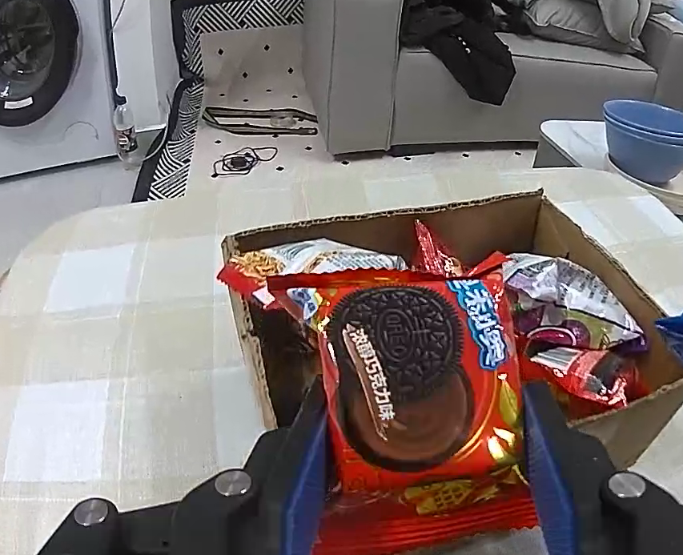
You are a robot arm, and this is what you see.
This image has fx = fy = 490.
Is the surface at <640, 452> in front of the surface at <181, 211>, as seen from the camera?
yes
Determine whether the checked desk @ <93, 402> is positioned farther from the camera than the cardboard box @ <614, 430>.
yes
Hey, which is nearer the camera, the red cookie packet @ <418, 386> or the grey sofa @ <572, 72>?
the red cookie packet
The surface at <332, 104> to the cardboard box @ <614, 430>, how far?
around 64.7 inches
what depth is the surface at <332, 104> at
around 67.2 inches
